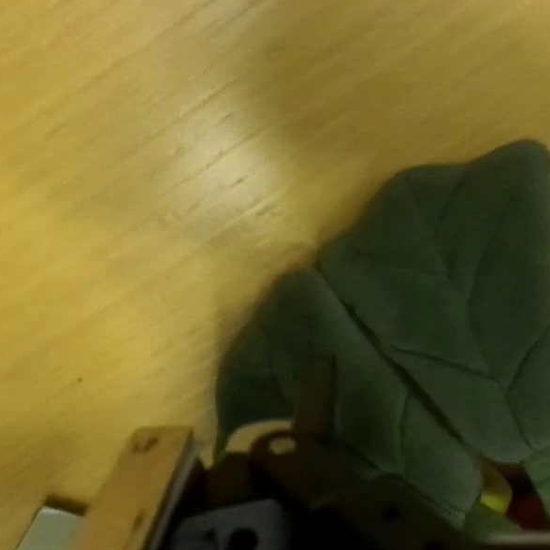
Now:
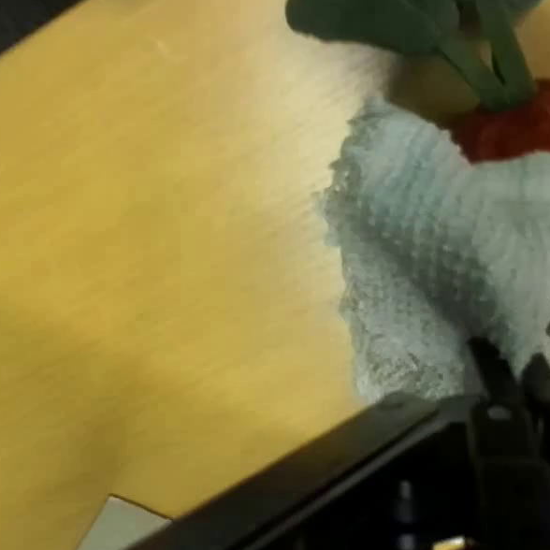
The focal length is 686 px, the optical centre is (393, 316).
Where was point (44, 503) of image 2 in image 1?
out of view
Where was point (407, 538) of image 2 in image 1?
moved
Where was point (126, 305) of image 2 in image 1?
[11, 111]
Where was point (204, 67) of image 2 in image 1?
out of view
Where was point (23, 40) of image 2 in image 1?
out of view
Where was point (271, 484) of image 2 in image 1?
on the gripper
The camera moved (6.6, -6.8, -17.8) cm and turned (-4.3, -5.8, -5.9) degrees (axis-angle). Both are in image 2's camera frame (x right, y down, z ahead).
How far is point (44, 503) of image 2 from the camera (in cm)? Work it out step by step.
Same point in image 1: out of view, so can't triangulate
Depth by eye ≈ 41.0 cm
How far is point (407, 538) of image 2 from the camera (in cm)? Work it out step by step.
Same point in image 1: it moved, so can't triangulate
Depth by eye ≈ 12.1 cm
